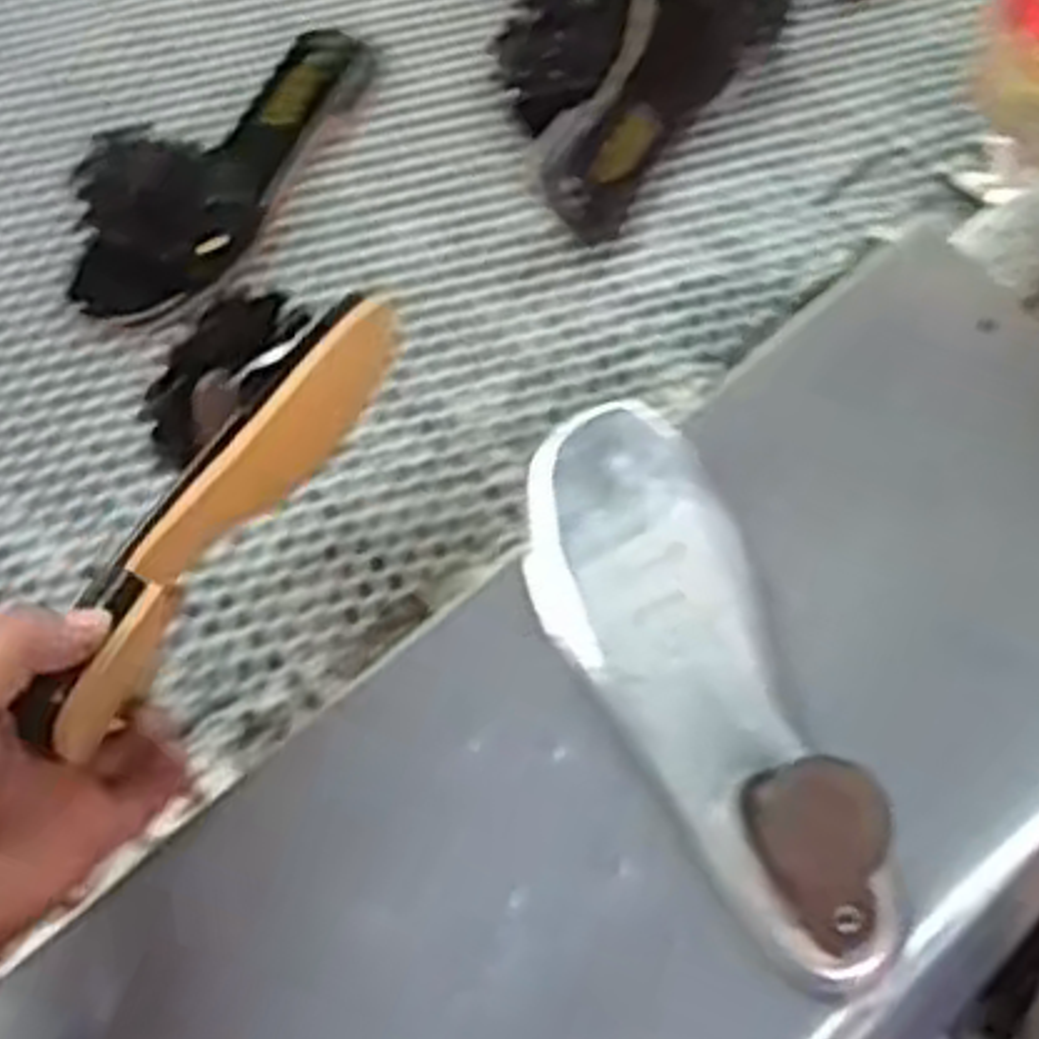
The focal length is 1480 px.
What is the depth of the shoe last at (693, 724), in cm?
60.1
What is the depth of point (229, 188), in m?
0.844
